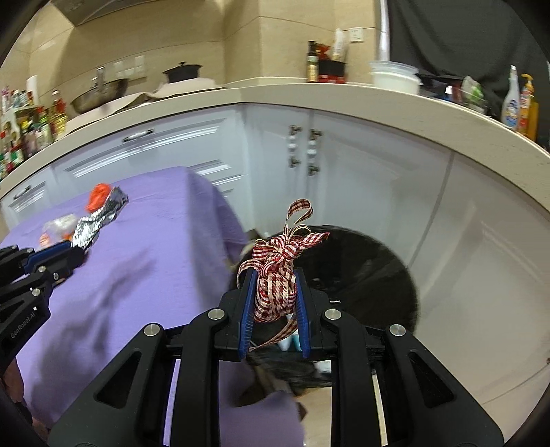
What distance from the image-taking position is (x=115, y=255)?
0.21 meters

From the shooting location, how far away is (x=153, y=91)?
2.966 ft

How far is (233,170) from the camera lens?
2.891 feet

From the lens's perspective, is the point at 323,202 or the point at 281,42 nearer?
the point at 323,202

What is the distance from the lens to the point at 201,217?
372mm

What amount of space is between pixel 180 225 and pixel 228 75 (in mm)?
1181

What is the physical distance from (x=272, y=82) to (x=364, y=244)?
81.1 cm

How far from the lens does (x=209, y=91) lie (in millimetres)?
634

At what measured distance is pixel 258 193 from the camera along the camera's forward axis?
90.7cm

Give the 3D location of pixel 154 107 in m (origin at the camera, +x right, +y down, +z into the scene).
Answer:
(-0.415, -0.393, 0.558)

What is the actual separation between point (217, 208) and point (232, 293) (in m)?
0.48

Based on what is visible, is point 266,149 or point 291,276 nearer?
point 291,276

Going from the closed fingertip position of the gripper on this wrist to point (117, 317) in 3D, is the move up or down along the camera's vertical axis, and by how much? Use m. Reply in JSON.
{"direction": "down", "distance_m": 0.056}

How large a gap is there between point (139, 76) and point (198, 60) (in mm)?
370

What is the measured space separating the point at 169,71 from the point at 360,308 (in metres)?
1.15

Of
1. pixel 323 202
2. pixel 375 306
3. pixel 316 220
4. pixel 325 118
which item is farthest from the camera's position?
pixel 316 220

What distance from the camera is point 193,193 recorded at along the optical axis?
0.40 metres

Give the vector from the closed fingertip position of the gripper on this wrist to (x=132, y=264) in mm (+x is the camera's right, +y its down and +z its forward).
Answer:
(-171, 14, 76)

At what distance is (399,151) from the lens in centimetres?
30.6

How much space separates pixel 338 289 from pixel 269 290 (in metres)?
0.32

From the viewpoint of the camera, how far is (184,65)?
0.71 m

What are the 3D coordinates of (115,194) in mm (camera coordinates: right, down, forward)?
(-301, -52, 312)

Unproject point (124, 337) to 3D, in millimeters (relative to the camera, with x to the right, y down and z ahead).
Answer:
(-135, 104, 133)

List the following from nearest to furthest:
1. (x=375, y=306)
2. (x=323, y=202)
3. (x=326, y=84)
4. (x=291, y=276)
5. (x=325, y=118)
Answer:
(x=291, y=276)
(x=375, y=306)
(x=326, y=84)
(x=325, y=118)
(x=323, y=202)

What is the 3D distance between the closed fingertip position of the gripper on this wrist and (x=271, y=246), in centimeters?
2.4

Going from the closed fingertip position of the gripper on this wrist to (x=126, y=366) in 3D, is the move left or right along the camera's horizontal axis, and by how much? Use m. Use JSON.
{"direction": "left", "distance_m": 0.050}

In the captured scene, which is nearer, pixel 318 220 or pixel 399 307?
pixel 399 307
